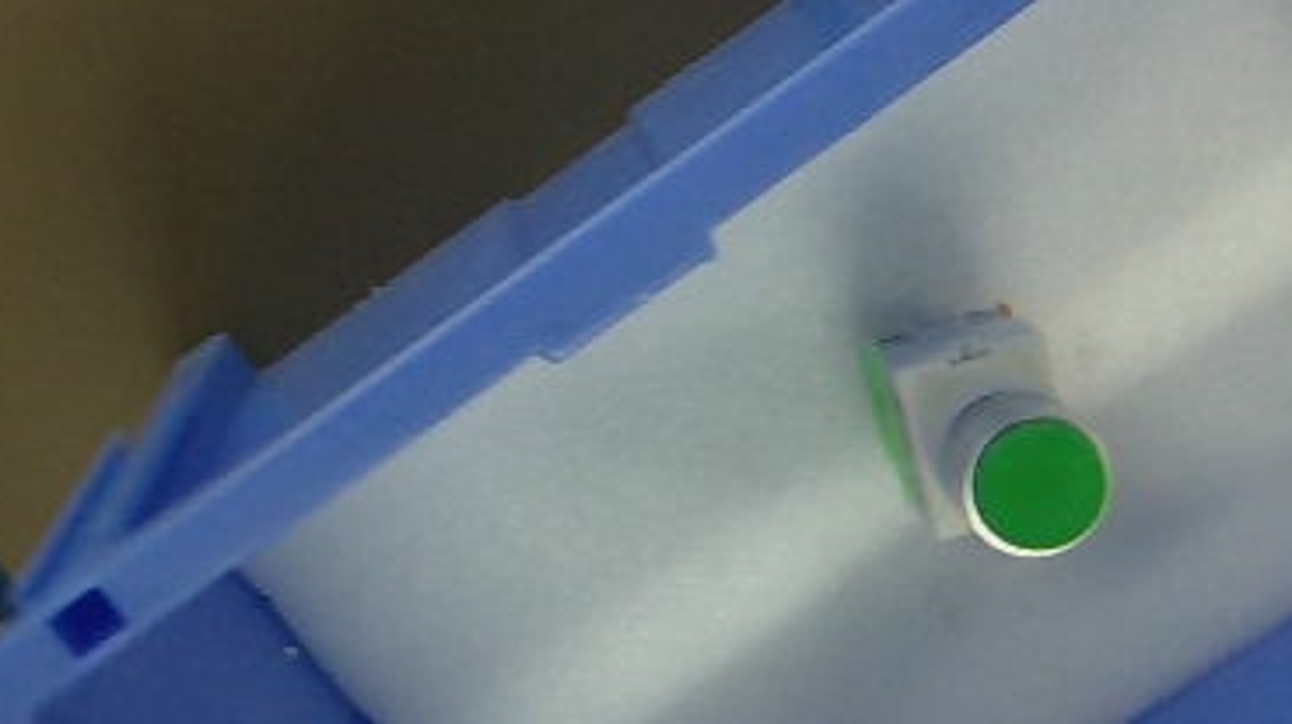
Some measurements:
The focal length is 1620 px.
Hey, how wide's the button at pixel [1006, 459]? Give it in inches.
Something like 1.1 inches.

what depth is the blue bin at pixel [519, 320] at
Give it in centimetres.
I'd estimate 24.0 centimetres.

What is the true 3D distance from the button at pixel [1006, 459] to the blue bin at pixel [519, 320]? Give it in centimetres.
Around 12.8 centimetres.

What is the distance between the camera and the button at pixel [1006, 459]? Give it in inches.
The depth is 12.5 inches.

